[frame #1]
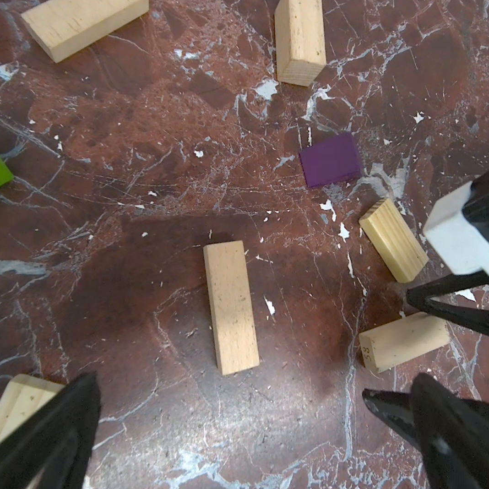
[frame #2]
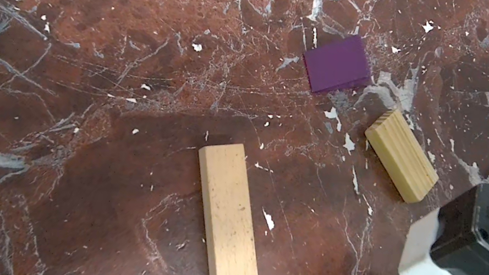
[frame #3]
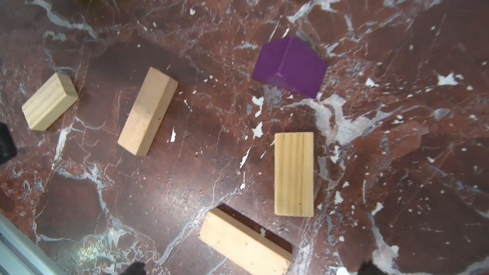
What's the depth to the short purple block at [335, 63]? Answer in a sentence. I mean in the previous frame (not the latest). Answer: The short purple block at [335, 63] sits about 26 centimetres away.
